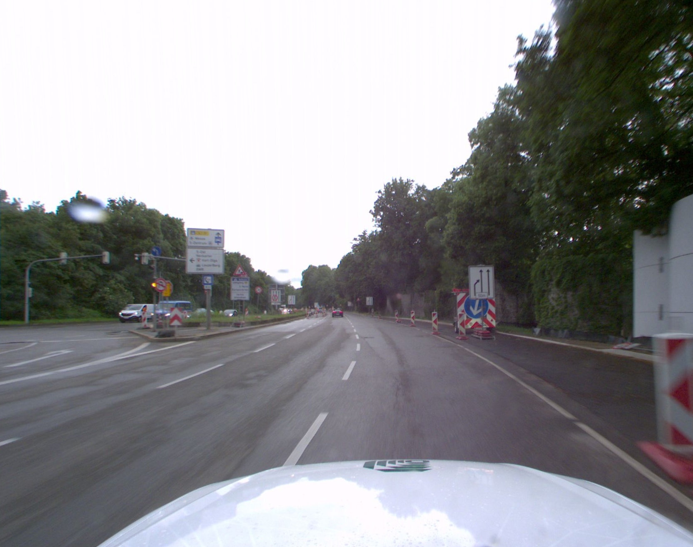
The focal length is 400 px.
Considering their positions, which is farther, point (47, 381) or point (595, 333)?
point (595, 333)

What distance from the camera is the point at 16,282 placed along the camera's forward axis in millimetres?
39429

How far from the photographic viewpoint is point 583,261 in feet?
62.1

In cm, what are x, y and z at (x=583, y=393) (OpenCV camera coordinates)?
(400, 199, 625)

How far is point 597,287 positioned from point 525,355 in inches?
401

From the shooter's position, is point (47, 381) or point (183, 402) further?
point (47, 381)

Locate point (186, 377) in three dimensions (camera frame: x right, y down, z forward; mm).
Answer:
(-3341, 2234, 8944)

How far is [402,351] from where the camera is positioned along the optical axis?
44.9 ft

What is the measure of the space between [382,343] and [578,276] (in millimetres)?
10578

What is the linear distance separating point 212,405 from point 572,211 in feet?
47.8

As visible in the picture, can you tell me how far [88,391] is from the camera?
754 cm

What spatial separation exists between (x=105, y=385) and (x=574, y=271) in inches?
777

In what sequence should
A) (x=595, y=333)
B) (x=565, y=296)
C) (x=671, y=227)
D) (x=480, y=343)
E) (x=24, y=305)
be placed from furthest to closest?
(x=24, y=305) → (x=565, y=296) → (x=595, y=333) → (x=480, y=343) → (x=671, y=227)

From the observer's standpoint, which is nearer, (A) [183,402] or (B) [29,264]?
(A) [183,402]

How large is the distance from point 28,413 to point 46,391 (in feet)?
5.89

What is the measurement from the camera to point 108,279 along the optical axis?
54.0 m

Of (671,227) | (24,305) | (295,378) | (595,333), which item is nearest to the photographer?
(295,378)

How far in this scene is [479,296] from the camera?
62.5ft

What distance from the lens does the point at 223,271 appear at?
25216 mm

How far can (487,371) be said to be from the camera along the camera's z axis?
346 inches

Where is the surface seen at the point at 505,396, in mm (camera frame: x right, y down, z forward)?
(2668, 2019, 6313)

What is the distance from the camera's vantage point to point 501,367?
9.25m

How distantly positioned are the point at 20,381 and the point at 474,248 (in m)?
24.8
